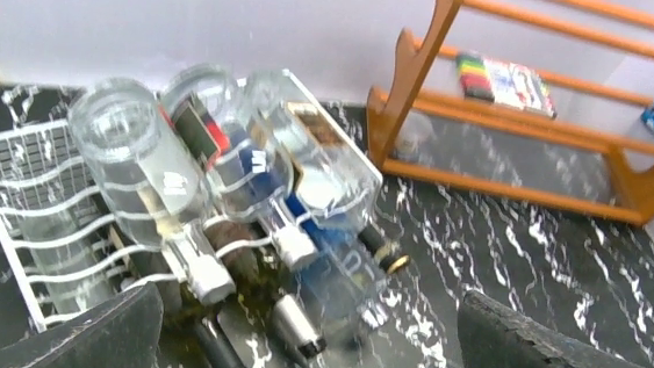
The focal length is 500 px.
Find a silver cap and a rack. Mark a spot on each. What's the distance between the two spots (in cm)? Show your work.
Silver cap: pixel (293, 244), depth ≈ 47.8 cm
Rack: pixel (653, 187), depth ≈ 83.9 cm
Offset across the image ≈ 59.9 cm
Depth offset = 83.9 - 47.8 = 36.1 cm
Straight-line distance = √(offset across the image² + depth offset²) = √(59.9² + 36.1²) = 69.9 cm
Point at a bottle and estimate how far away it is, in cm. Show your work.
Location: (146, 174)
Opposite edges: (116, 217), (197, 168)
Span in pixels = √((197 - 116)² + (217 - 168)²) = 95 px
Actual span ≈ 8.6 cm
Depth = focal length × actual span / span in pixels = 500 × 8.6 / 95 = 45.3 cm
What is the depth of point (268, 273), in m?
0.56
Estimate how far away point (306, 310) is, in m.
0.61
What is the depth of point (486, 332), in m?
0.12
